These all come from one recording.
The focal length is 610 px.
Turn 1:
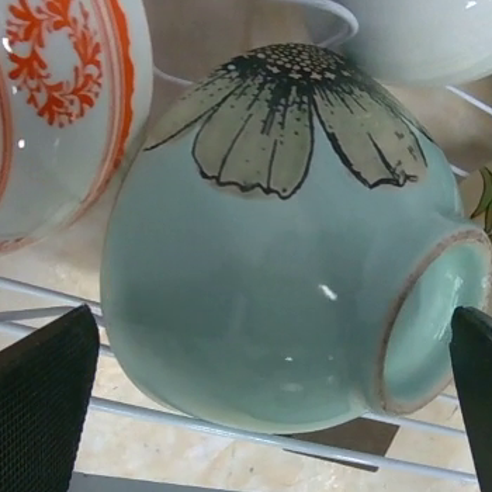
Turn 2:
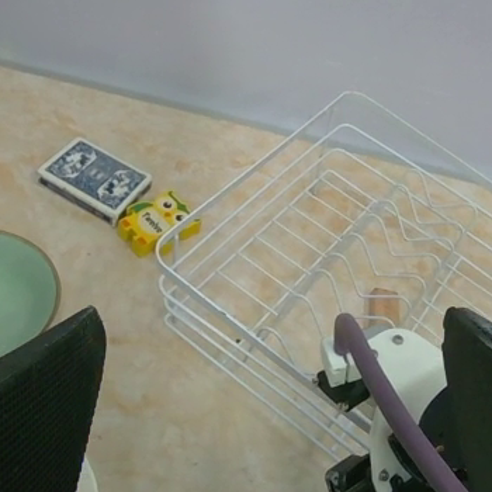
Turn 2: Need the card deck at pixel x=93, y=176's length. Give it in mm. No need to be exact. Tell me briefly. Maybe 89 mm.
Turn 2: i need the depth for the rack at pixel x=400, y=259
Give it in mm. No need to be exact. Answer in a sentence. The camera is 647 mm from the rack at pixel x=400, y=259.
